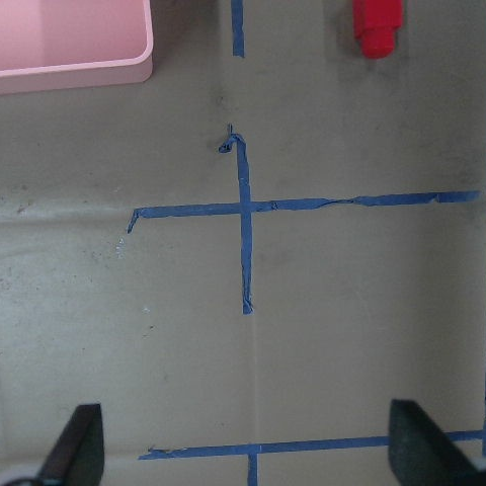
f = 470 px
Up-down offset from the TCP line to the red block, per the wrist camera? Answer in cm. up 21.7
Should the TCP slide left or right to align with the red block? right
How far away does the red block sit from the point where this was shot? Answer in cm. 38.8
